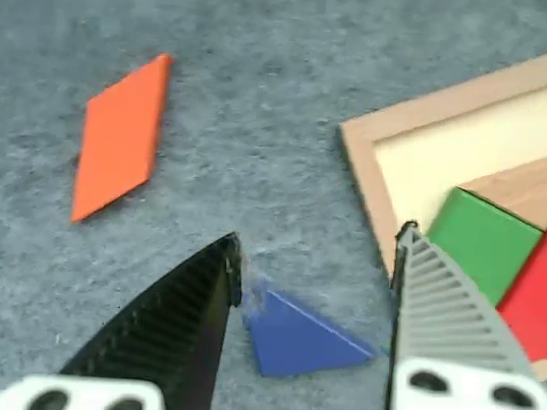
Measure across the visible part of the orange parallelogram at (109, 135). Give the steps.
Real span ≈ 2.7 cm
Edges: (83, 131), (157, 143)
Span in pixels = √((157 − 83)² + (143 − 131)²) = 75 px
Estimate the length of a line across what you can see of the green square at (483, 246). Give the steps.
Real span ≈ 3.7 cm
Edges: (436, 217), (520, 269)
Span in pixels = √((520 − 436)² + (269 − 217)²) = 99 px
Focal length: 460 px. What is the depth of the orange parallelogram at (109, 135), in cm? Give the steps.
Depth = focal length × real span ÷ span in pixels = 460 × 2.7 ÷ 75 = 16.6 cm
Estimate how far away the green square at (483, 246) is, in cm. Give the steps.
Depth = focal length × real span ÷ span in pixels = 460 × 3.7 ÷ 99 = 17.2 cm
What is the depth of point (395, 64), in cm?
17.3
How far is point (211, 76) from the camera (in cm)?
17.5
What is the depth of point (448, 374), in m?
0.074
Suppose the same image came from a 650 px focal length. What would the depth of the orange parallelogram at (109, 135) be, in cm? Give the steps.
Depth = focal length × real span ÷ span in pixels = 650 × 2.7 ÷ 75 = 23.4 cm
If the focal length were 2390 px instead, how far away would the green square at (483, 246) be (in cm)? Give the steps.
Depth = focal length × real span ÷ span in pixels = 2390 × 3.7 ÷ 99 = 89.3 cm
